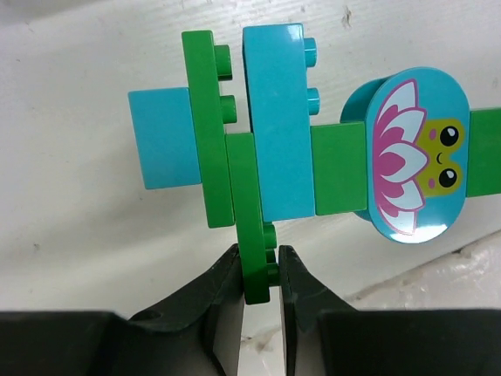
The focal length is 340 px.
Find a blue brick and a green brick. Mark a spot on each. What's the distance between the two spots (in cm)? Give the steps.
Blue brick: at (161, 115), depth ≈ 10.9 cm
Green brick: at (338, 144), depth ≈ 11.7 cm
Offset in the image plane ≈ 5.8 cm
Depth offset = 11.7 − 10.9 = 0.8 cm
Distance = √(offset in the image plane² + depth offset²) = √(5.8² + 0.8²) = 5.9 cm
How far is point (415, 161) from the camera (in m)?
0.121
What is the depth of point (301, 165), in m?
0.117
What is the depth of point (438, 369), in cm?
3.0
